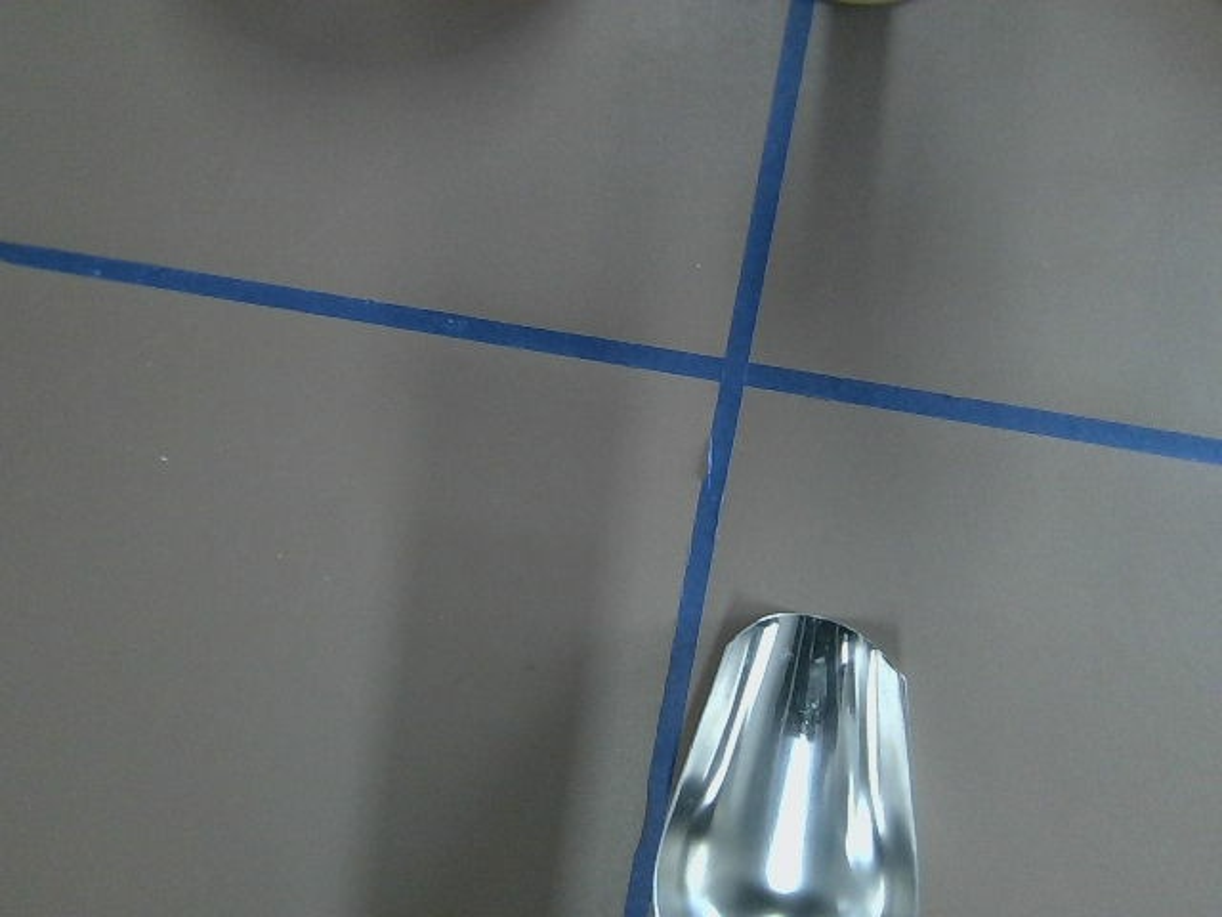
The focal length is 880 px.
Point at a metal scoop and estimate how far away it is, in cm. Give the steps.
Pixel: (791, 807)
Opposite edges: (686, 765), (907, 765)
Size in the image = 907 - 686 = 221 px
True size ≈ 8.6 cm
Depth = focal length × true size / size in the image = 880 × 8.6 / 221 = 34.2 cm
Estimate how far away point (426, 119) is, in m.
0.380
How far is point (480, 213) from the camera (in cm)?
37.7
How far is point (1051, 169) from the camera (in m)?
0.354
